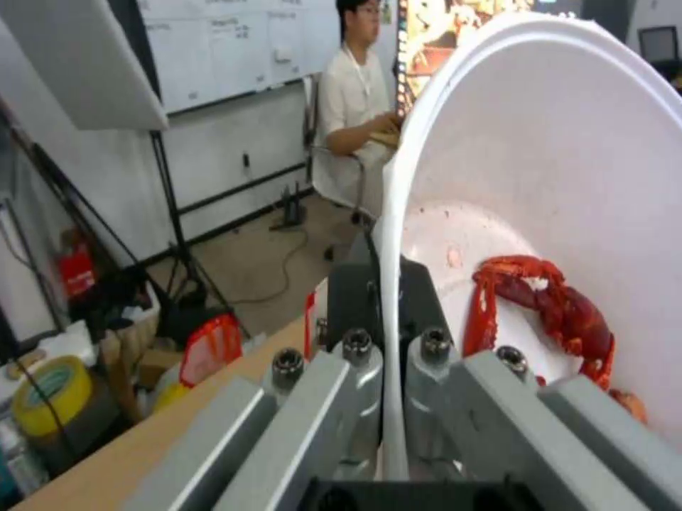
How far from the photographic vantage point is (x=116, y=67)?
1.18 metres

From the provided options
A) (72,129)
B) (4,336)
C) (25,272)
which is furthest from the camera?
(72,129)

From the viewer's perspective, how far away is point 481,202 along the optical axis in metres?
0.22

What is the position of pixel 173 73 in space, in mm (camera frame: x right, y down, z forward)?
(-1099, -908, 2246)

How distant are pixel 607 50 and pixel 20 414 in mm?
973

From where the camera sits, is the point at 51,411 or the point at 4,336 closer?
the point at 51,411

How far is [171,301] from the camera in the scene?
6.656 feet

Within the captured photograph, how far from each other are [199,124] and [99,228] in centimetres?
89.7

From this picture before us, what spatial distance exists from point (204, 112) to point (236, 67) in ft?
1.23

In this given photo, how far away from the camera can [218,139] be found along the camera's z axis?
9.029ft

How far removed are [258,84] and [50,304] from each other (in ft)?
5.84

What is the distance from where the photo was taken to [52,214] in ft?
7.29

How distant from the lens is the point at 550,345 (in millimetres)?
196

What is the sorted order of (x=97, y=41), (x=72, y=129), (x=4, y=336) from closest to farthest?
(x=4, y=336)
(x=97, y=41)
(x=72, y=129)

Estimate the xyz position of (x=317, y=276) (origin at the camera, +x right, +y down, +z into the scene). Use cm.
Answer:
(-16.4, 9.9, 244.8)

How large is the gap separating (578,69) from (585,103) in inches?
0.68

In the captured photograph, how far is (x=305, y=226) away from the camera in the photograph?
10.050 feet

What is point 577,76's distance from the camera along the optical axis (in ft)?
0.57

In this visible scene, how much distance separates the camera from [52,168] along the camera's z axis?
1.95 meters

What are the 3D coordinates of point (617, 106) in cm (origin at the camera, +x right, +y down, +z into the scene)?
(14.4, -5.9, 17.8)

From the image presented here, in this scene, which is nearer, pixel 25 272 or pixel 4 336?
pixel 4 336

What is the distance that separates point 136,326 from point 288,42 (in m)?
1.93

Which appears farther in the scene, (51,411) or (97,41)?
(97,41)
